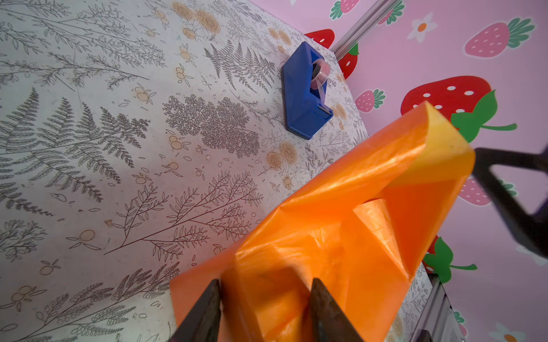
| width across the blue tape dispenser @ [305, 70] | 3.1 inches |
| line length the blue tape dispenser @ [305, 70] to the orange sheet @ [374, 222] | 11.6 inches |
